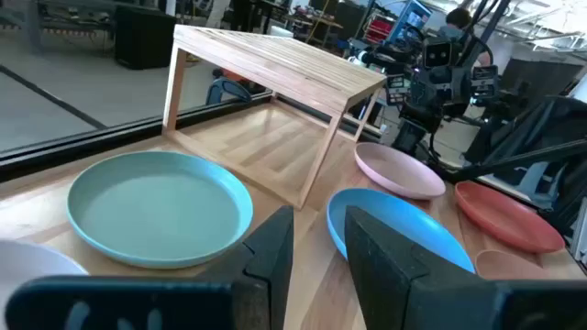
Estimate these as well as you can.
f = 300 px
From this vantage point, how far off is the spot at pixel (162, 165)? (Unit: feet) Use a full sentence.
From the lens, the spot at pixel (162, 165) is about 1.3 ft away.
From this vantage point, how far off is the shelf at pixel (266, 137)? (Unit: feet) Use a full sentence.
From the lens, the shelf at pixel (266, 137) is about 1.9 ft away.
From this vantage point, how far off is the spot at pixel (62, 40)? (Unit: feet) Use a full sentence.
From the lens, the spot at pixel (62, 40) is about 10.5 ft away.
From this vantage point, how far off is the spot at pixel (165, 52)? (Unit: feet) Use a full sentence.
From the lens, the spot at pixel (165, 52) is about 10.9 ft away.
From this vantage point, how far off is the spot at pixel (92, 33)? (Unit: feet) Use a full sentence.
From the lens, the spot at pixel (92, 33) is about 10.8 ft away.
